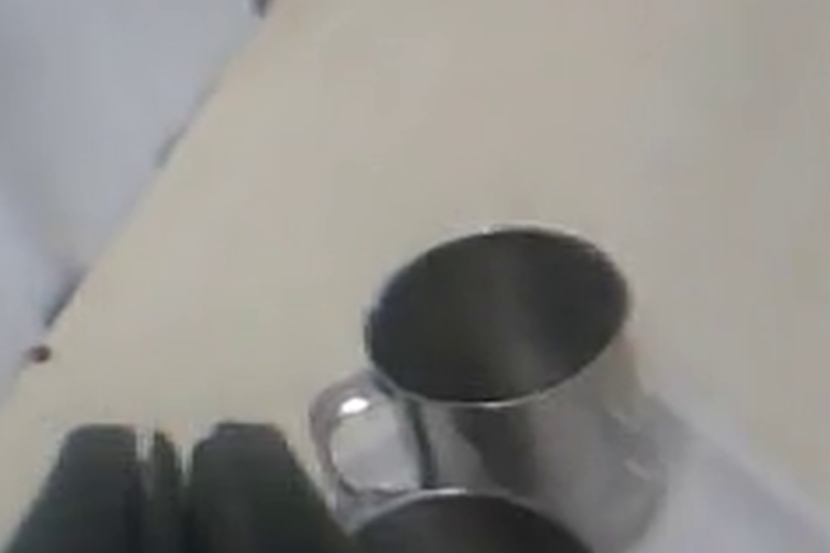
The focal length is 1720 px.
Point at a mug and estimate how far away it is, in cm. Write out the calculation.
Position in the image: (502, 362)
Endpoints: (364, 356), (650, 407)
Apparent span = sqrt((650 - 364)^2 + (407 - 356)^2) = 291 px
True span: about 9.1 cm
Depth = focal length * true span / apparent span = 1720 * 9.1 / 291 = 53.8 cm
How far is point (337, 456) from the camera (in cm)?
61.4
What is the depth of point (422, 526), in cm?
48.9
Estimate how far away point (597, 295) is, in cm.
54.2
